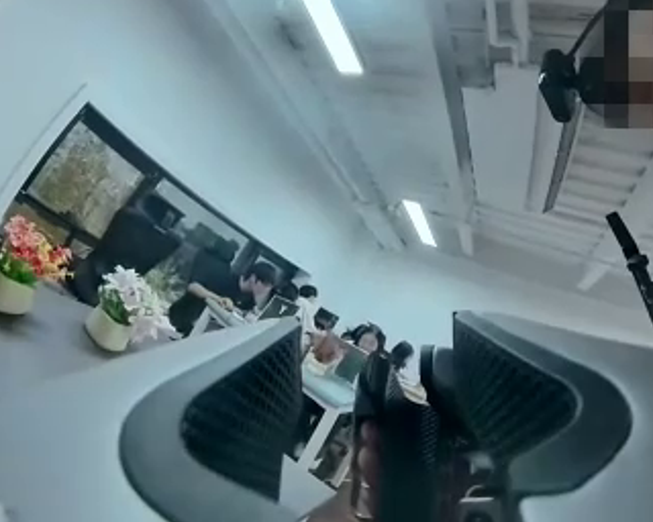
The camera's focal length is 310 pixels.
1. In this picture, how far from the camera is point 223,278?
About 286 cm.
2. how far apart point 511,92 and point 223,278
About 274 cm.
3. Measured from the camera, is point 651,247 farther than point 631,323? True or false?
False.
